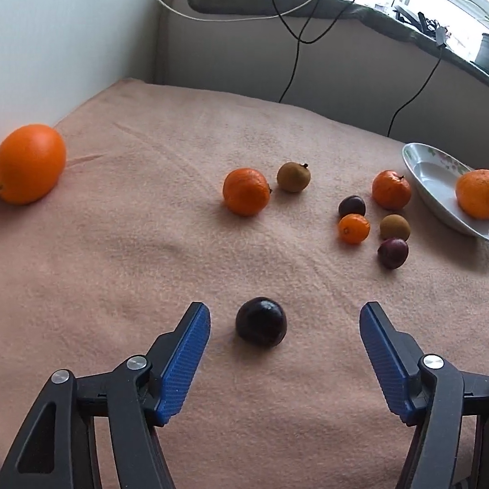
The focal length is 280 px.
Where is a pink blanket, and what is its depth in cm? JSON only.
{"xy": [75, 279], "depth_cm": 13.8}
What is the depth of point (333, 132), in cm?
36.3
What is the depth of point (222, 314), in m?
0.155
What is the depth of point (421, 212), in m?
0.292
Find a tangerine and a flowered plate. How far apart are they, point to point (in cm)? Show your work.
Tangerine: pixel (246, 190), depth ≈ 20.1 cm
Flowered plate: pixel (434, 169), depth ≈ 35.0 cm
Offset across the image ≈ 24.5 cm
Depth offset = 35.0 − 20.1 = 14.9 cm
Total distance = √(offset across the image² + depth offset²) = √(24.5² + 14.9²) = 28.7 cm
